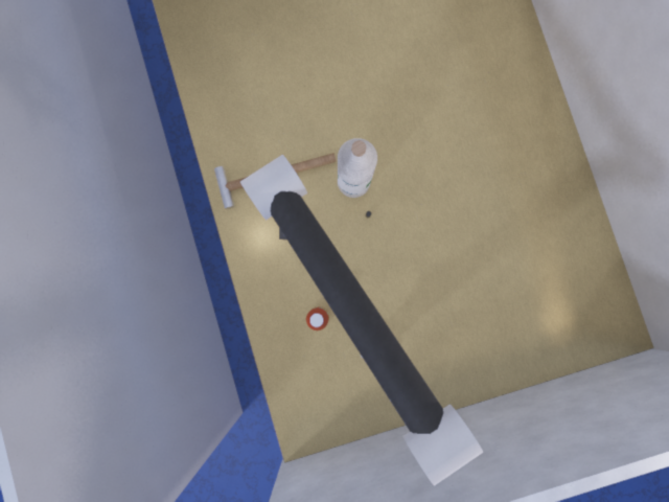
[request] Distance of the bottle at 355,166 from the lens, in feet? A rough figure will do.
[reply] I'd say 3 feet.
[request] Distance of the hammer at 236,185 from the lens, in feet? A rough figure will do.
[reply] I'd say 4 feet.
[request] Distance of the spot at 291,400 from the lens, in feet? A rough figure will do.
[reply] I'd say 4 feet.
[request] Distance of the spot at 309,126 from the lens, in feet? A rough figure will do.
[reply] I'd say 4 feet.
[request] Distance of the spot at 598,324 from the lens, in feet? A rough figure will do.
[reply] I'd say 4 feet.
